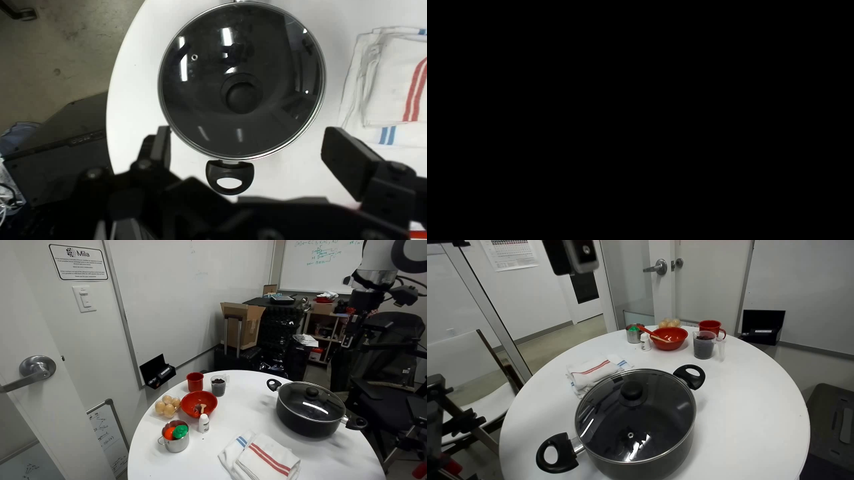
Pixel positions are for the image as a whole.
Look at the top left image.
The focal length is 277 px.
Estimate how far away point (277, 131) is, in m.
0.442
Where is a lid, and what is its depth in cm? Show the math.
Location: (204, 111)
Endpoints: (158, 80), (325, 80)
Span in the image = 325 - 158 = 167 px
True span ~ 24.6 cm
Distance = focal length * true span / span in the image = 277 * 24.6 / 167 = 40.8 cm
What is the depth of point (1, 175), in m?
1.221
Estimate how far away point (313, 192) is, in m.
0.604
